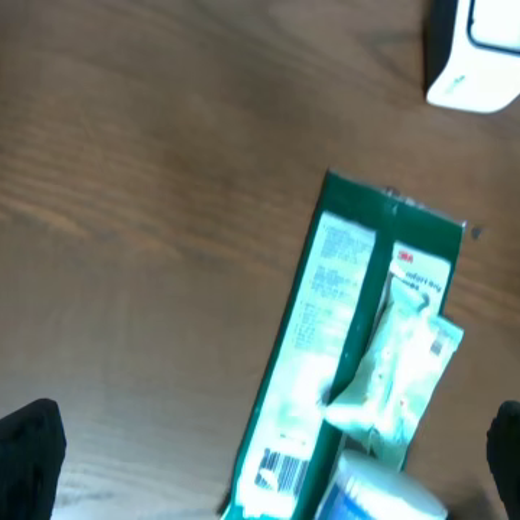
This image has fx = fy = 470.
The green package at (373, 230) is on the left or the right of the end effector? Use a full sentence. To line up with the green package at (373, 230), the gripper must shift right.
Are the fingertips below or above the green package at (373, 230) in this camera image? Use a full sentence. The fingertips appear below the green package at (373, 230) in the camera image.
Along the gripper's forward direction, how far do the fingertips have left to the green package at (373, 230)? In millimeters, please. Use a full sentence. The gripper's remaining advance to be level with the green package at (373, 230) is 312 millimeters.
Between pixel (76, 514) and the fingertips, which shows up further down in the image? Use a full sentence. In the image, pixel (76, 514) appears further down.
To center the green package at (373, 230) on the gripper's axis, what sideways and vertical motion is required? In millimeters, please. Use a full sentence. To line the gripper up with the green package at (373, 230) in its own frame, it should move 89 millimeters right and 85 millimeters down.
